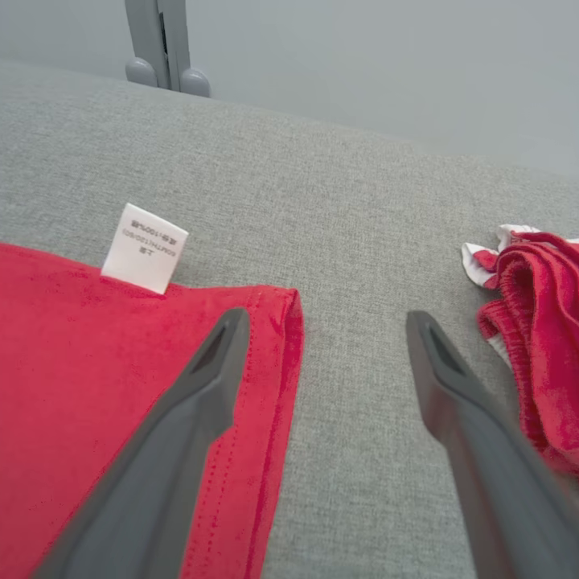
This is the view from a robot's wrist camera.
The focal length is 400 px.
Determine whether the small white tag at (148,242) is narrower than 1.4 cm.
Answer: No
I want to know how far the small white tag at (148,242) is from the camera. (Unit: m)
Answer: Approximately 0.159 m.
